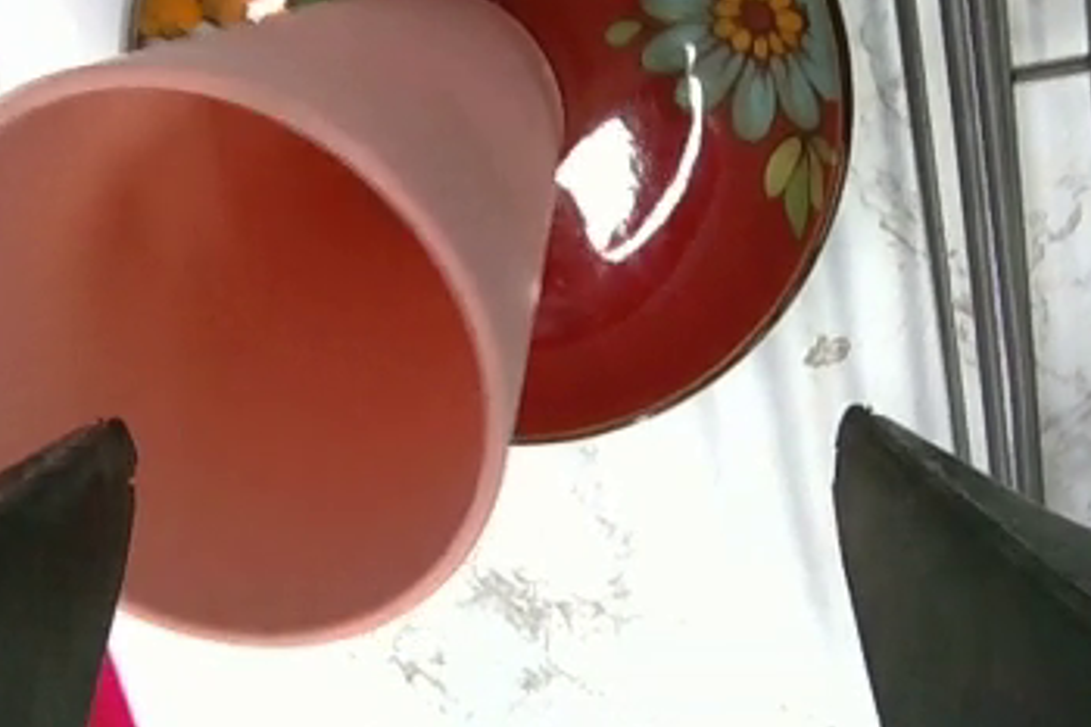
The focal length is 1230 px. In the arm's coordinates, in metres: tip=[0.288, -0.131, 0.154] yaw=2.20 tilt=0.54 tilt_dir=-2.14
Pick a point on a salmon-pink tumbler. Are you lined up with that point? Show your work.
Salmon-pink tumbler: at (229, 354)
Where the gripper would land: (496, 415)
Gap right in the picture ~ -0.058 m
Gap up in the picture ~ -0.016 m, after correcting for the viewing angle (in raw pixels, the point is above the landing spot)
Picture right, in the arm's axes = (cos(yaw), sin(yaw)) = (cos(2.20), sin(2.20)) = (-0.589, 0.808)
Picture up, in the arm's axes = (-sin(yaw), cos(yaw)) = (-0.808, -0.589)
Move = gap right * picture right + gap up * picture up = -0.058 * (-0.589, 0.808) + (-0.016) * (-0.808, -0.589) = (0.047, -0.037) m
Target = tip + move = (0.288, -0.131) + (0.047, -0.037) = (0.335, -0.168) m
Length of the move = sqrt(0.047**2 + (-0.037)**2) = 0.060 m
Lined up (within 0.02 m)? 0.060 >= 0.02, so no
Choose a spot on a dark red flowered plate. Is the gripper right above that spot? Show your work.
Dark red flowered plate: at (696, 135)
Where the gripper would land: (496, 415)
Gap right in the picture ~ 0.018 m
Gap up in the picture ~ 0.007 m
Picture right, in the arm's axes = (cos(yaw), sin(yaw)) = (cos(2.20), sin(2.20)) = (-0.589, 0.808)
Picture up, in the arm's axes = (-sin(yaw), cos(yaw)) = (-0.808, -0.589)
Move = gap right * picture right + gap up * picture up = 0.018 * (-0.589, 0.808) + 0.007 * (-0.808, -0.589) = (-0.016, 0.010) m
Target = tip + move = (0.288, -0.131) + (-0.016, 0.010) = (0.272, -0.121) m
Length of the move = sqrt((-0.016)**2 + 0.010**2) = 0.019 m
Lined up (within 0.02 m)? 0.019 < 0.02, so yes
